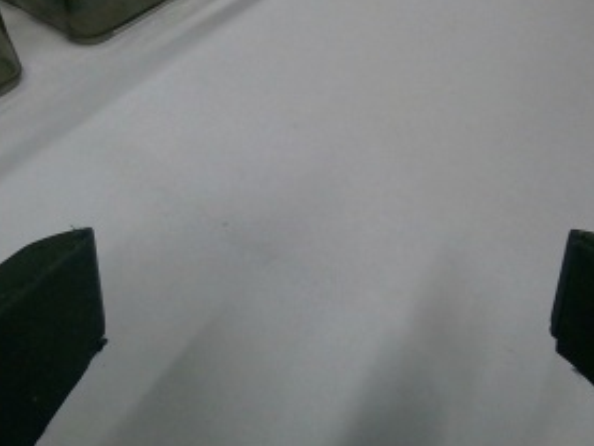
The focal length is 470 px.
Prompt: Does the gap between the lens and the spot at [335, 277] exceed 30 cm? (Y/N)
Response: N

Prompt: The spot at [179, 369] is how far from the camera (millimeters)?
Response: The camera is 117 mm from the spot at [179, 369].

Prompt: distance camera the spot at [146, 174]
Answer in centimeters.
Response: The camera is 15.1 cm from the spot at [146, 174].

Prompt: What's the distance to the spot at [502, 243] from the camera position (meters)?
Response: Maybe 0.153 m.

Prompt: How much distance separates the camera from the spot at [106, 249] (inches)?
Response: Maybe 5.3 in.

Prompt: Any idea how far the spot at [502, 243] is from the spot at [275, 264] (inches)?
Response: It's about 3.0 in.

